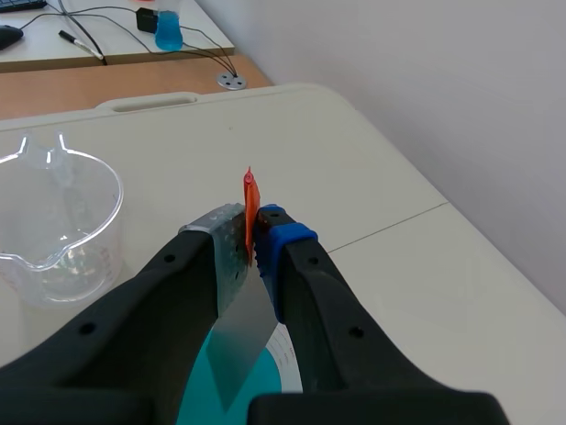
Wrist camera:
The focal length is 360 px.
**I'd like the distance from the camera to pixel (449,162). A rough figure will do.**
Its depth is about 57 centimetres.

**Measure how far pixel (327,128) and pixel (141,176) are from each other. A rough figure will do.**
Roughly 25 centimetres.

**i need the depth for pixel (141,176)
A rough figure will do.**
Depth: 36 centimetres.

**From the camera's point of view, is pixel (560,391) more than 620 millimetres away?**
nope

